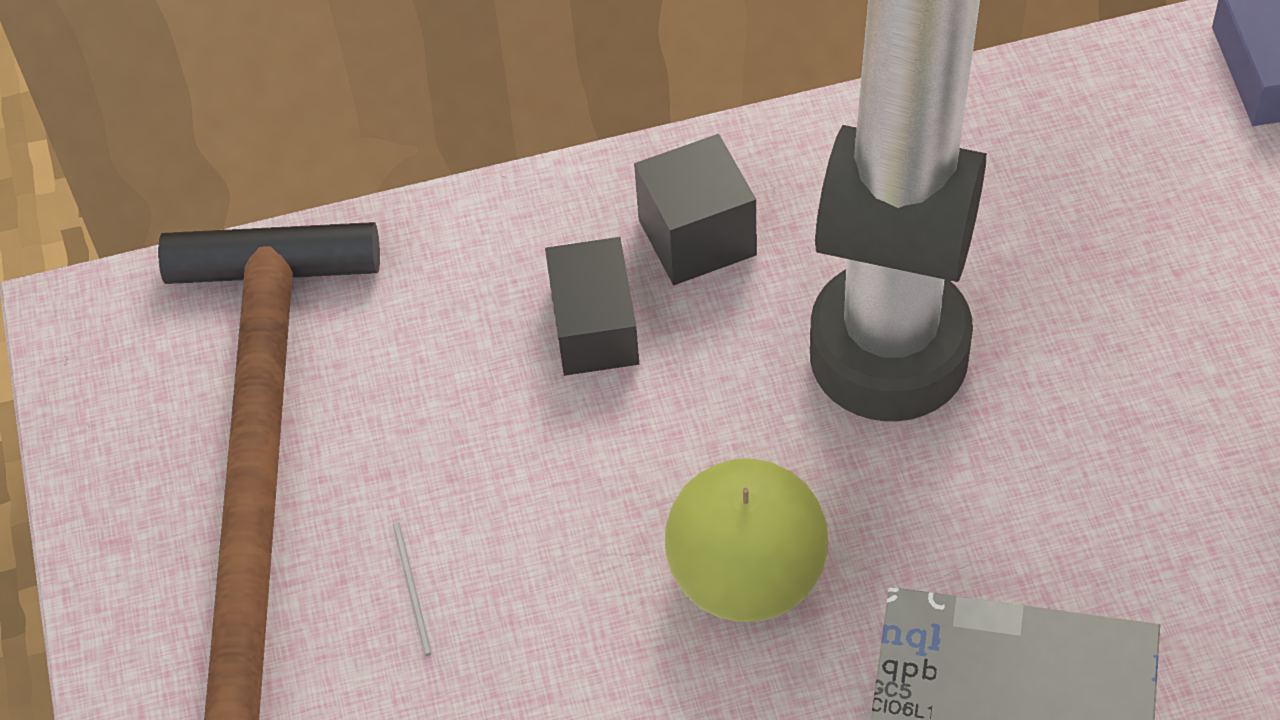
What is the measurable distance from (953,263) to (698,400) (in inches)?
6.85

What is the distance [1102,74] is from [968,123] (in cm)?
8.1

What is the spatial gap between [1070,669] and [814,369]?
0.762ft

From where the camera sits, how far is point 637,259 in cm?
115.2

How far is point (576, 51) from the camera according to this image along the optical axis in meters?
1.66

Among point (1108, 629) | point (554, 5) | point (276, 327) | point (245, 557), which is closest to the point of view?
point (1108, 629)

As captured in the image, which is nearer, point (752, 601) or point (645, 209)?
point (752, 601)

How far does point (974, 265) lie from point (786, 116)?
0.454 ft

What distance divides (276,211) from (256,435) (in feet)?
2.20

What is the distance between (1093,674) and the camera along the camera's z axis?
0.92m

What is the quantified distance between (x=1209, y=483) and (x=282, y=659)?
446 mm

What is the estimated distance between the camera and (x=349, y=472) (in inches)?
42.83

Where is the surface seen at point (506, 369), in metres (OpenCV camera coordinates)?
(-0.067, 0.005, 1.118)

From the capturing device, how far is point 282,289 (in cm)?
112.6

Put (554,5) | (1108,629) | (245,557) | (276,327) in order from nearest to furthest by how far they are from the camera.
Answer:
(1108,629), (245,557), (276,327), (554,5)

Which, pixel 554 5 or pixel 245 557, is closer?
pixel 245 557

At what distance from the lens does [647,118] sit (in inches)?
68.76

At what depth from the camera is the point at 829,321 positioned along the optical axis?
1082 millimetres

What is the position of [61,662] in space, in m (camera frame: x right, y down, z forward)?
(-0.270, 0.141, 1.037)

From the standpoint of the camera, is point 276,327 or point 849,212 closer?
point 849,212

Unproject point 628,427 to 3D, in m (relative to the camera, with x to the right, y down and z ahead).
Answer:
(-0.006, 0.033, 1.095)

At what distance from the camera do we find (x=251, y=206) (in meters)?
1.71

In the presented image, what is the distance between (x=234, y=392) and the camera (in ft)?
3.59
